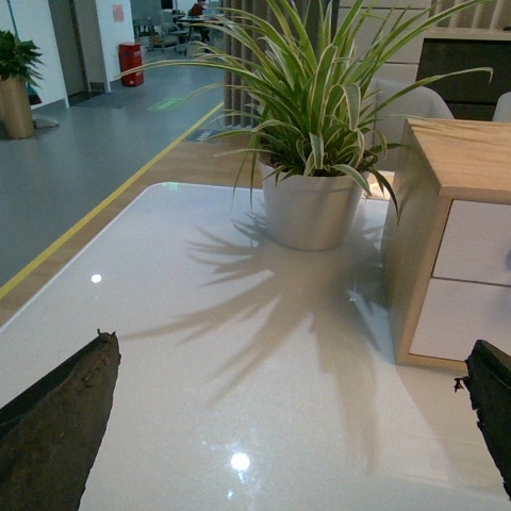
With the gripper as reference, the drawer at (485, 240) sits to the right.
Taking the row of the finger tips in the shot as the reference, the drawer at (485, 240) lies above it.
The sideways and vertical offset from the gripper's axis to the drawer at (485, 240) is 195 mm right and 97 mm down.
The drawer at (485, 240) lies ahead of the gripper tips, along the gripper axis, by 248 mm.
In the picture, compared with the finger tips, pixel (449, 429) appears lower.
